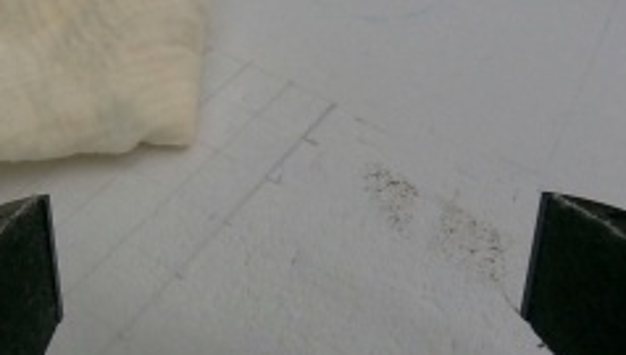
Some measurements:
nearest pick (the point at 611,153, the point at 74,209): the point at 74,209
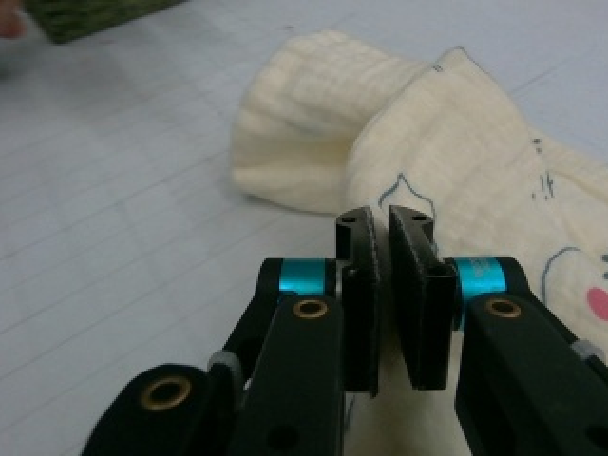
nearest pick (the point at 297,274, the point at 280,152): the point at 297,274
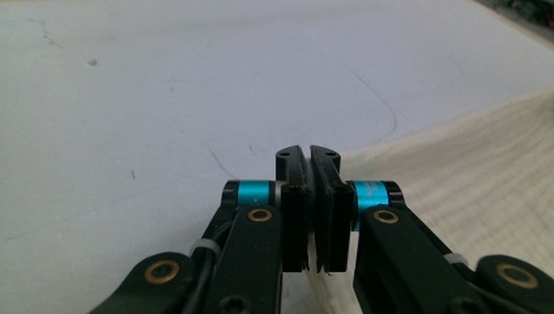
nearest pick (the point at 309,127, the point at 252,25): the point at 309,127
